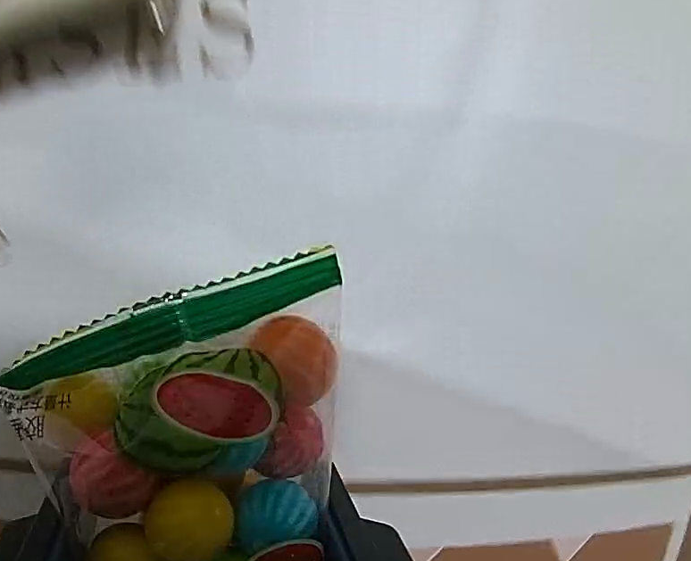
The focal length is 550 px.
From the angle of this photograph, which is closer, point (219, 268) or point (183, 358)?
point (183, 358)

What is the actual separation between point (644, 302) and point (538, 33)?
93mm

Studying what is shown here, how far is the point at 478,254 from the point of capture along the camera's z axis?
16.3 centimetres

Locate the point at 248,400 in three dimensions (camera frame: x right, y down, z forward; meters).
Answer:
(-0.015, 0.019, 0.084)

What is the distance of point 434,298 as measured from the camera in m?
0.164

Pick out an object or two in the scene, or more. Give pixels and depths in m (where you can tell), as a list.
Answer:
- clear candy bag (191, 467)
- round table (469, 192): 0.161 m

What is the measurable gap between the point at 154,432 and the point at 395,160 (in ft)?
0.350

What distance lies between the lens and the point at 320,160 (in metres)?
0.156

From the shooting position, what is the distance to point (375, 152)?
0.157 meters

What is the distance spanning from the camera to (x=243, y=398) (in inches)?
3.31

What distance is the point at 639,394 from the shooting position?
0.574ft

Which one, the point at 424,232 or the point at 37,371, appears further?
the point at 424,232

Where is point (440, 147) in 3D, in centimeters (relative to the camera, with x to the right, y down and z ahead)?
(2.9, -3.9, 15.9)

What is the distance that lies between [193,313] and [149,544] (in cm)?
4.1

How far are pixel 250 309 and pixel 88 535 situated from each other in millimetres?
50

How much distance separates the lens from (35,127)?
14.5 centimetres

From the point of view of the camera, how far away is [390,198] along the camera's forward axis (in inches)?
6.26
